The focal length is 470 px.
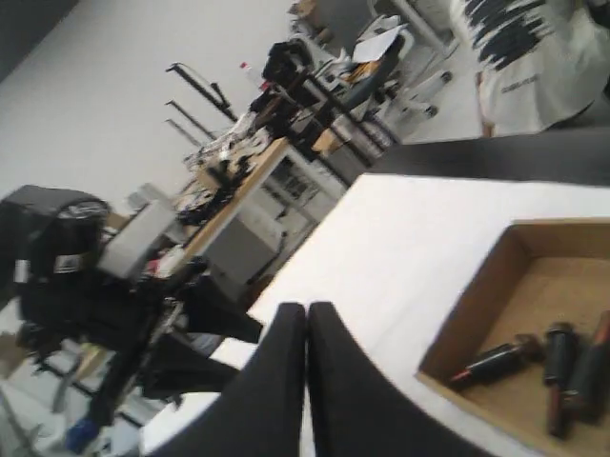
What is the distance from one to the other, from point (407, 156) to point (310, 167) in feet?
4.244

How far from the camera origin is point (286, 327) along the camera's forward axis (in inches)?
3.94

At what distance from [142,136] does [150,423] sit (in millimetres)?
4411

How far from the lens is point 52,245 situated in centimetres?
32.2

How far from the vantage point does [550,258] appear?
39.1 cm

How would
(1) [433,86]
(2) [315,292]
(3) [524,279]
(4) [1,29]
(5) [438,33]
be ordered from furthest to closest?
(4) [1,29]
(5) [438,33]
(1) [433,86]
(2) [315,292]
(3) [524,279]

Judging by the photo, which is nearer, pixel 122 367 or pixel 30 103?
pixel 122 367

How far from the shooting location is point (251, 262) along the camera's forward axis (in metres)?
3.417

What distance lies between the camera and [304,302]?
0.706 metres

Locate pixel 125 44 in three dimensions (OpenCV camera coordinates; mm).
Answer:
(-1819, -1638, 4723)

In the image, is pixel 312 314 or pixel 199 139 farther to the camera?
pixel 199 139

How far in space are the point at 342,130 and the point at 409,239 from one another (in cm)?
213.1

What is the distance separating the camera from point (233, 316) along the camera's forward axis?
39.2 centimetres

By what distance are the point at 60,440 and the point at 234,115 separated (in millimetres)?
1806

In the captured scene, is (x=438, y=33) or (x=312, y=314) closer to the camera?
(x=312, y=314)

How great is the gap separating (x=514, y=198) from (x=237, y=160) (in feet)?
5.845

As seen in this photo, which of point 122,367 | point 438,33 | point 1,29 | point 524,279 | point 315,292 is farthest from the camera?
point 1,29

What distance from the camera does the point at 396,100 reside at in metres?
3.258

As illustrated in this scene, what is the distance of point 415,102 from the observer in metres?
3.223

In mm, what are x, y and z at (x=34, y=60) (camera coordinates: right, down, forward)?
(-2667, -1443, 4620)

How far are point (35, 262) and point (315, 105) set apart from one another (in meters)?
2.074

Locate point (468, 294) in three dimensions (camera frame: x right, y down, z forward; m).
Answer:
(0.135, 0.073, 0.391)

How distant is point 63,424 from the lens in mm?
2358
